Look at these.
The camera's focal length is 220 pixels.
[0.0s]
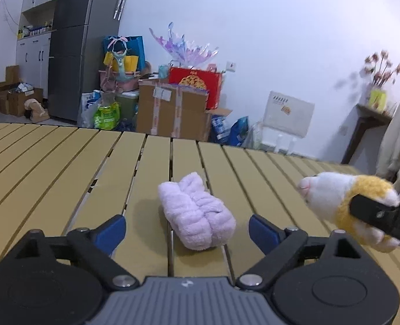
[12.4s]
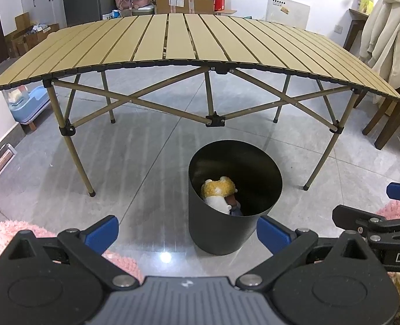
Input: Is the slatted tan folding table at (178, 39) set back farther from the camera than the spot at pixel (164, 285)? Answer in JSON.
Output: {"value": true}
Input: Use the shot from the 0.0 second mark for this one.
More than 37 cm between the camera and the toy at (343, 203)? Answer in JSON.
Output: {"value": false}
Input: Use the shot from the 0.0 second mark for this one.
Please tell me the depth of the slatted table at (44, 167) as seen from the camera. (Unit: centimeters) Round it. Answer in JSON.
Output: {"value_cm": 30}
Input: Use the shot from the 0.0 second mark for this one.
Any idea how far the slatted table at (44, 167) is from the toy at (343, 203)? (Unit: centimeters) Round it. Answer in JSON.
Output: {"value_cm": 41}
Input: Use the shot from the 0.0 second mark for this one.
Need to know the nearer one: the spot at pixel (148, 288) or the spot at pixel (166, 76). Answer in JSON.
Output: {"value": "spot at pixel (148, 288)"}
